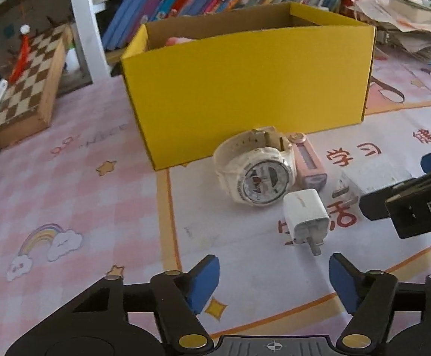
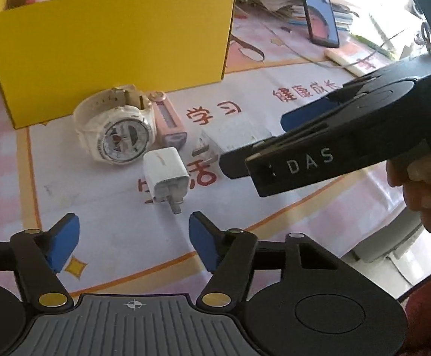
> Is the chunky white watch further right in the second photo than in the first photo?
No
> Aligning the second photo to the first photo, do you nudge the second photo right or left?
Right
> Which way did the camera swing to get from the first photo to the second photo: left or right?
Right
